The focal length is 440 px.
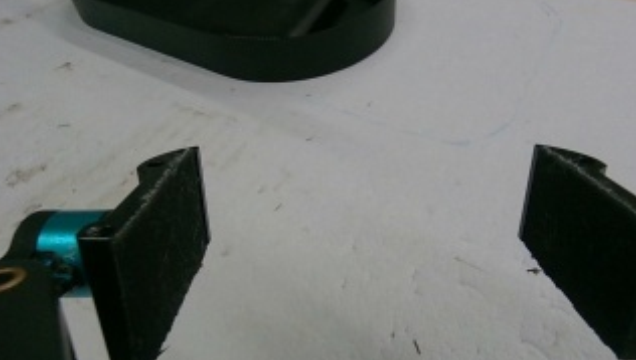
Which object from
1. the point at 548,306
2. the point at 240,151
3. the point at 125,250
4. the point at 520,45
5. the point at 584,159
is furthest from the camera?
the point at 520,45

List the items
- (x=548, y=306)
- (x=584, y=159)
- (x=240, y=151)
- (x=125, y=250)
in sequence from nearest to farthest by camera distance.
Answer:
(x=125, y=250), (x=584, y=159), (x=548, y=306), (x=240, y=151)

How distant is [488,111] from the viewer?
241 millimetres

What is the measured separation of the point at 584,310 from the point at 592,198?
2.3cm

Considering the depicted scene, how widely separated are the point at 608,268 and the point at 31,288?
0.100 metres

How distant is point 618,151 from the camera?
0.211 metres

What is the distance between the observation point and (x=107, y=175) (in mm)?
231

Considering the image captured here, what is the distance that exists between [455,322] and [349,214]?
6.7 centimetres

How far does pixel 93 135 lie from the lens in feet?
0.846

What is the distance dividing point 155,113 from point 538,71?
0.764 feet

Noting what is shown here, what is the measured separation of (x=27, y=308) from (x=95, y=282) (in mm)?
12

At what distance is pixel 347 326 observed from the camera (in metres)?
0.162

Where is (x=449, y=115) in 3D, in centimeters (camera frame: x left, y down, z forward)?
(-7.3, -3.5, 24.2)

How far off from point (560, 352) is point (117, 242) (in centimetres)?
14.8

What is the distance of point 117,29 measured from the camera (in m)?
0.335

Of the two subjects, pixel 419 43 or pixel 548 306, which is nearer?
pixel 548 306

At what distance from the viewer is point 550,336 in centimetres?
15.1

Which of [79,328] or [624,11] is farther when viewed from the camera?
[624,11]

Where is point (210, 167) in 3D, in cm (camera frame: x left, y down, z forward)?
(5.6, -0.6, 22.9)

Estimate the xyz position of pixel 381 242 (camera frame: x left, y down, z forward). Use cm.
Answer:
(-2.7, 2.7, 18.7)

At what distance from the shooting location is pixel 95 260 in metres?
0.071

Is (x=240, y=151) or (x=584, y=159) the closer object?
(x=584, y=159)

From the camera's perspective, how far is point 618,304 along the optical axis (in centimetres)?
7.8
